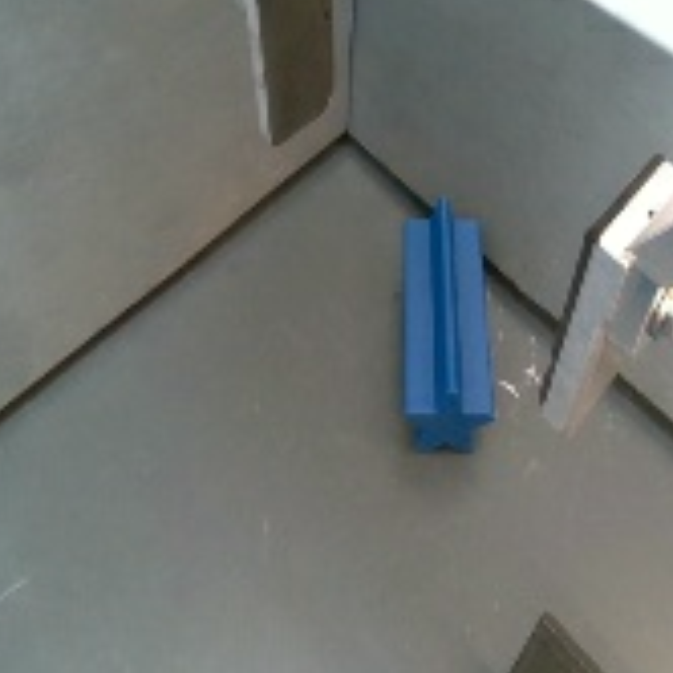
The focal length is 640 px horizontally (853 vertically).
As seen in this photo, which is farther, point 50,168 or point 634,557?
point 50,168

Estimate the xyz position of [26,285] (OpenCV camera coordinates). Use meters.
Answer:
(-0.162, -0.020, 0.343)

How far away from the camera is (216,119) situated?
0.388 m

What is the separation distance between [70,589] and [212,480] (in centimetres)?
7.3

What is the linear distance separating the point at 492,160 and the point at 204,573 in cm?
23.4

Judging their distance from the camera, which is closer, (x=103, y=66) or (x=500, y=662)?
(x=500, y=662)

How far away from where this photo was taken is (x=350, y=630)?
28.1 centimetres

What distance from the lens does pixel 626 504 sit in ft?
0.991

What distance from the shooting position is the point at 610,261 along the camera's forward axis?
103 millimetres

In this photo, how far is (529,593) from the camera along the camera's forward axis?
28.4 centimetres

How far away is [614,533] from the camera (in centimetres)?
29.6

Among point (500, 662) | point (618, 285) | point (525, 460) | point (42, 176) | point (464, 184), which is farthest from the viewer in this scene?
point (464, 184)

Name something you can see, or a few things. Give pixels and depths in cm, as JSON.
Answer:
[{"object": "floor", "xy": [156, 610], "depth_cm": 29.0}]

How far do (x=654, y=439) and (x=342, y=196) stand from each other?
0.216 metres

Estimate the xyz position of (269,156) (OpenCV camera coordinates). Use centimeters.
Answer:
(-4.2, -8.5, 40.6)

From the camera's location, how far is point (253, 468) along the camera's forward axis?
1.061 ft

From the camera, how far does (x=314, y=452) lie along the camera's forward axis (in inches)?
12.82

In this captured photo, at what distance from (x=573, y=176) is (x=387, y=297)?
0.116 metres
